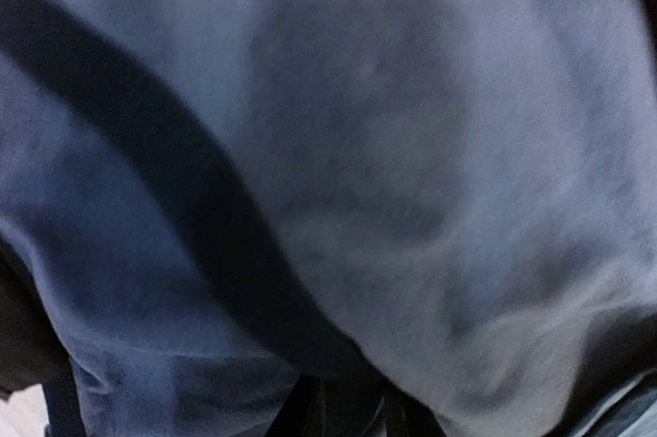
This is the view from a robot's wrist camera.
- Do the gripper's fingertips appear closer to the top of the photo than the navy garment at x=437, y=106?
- No.
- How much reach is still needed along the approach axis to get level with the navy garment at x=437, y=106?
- 0.6 cm.
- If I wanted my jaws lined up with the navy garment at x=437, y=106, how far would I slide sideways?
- 1.5 cm right.
